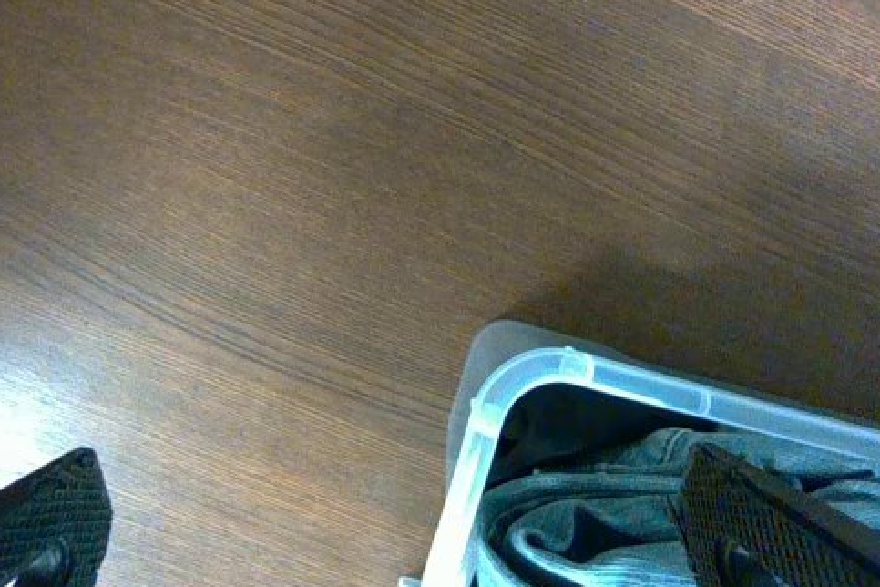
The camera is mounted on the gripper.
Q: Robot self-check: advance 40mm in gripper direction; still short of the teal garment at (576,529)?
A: yes
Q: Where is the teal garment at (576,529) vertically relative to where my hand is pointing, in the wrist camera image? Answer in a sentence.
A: To line the gripper up with the teal garment at (576,529) in its own frame, it must move 110mm down.
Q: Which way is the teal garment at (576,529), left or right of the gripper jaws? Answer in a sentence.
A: The teal garment at (576,529) is positioned to the gripper's right.
